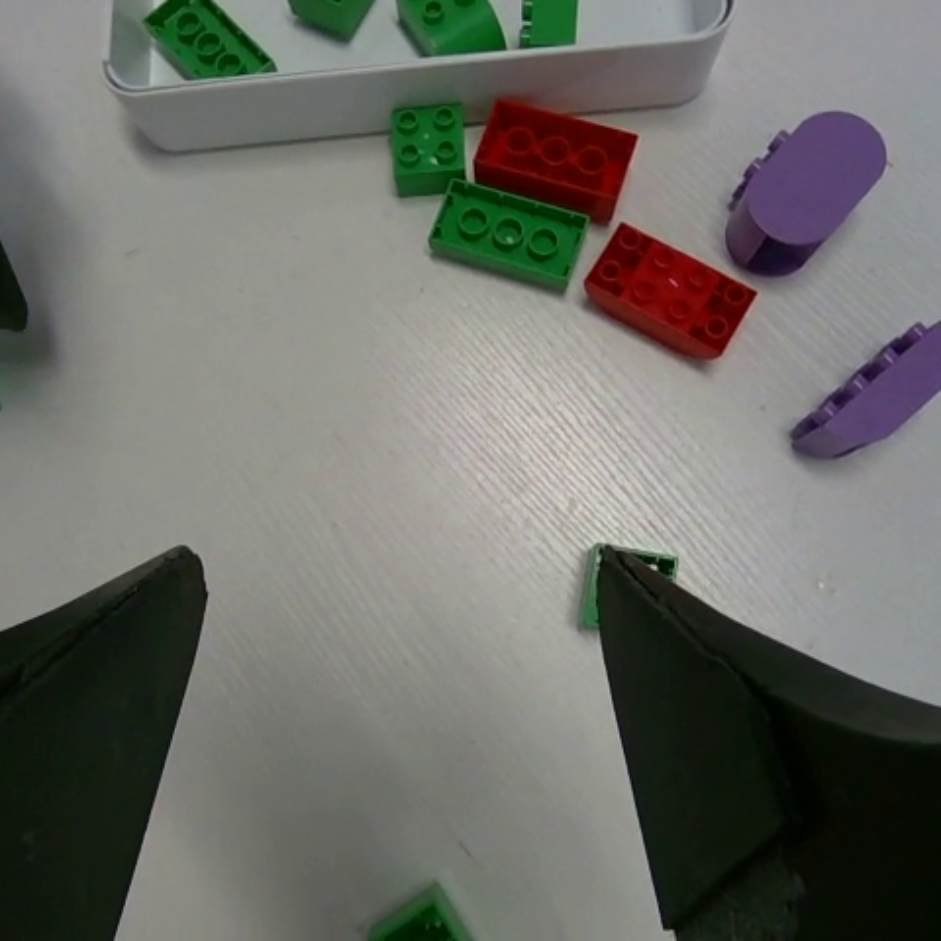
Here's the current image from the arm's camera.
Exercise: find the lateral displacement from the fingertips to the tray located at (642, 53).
right by 0.091 m

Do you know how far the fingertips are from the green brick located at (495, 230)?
around 0.224 m

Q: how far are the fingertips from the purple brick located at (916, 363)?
around 0.241 m

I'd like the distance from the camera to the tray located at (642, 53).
around 0.312 m

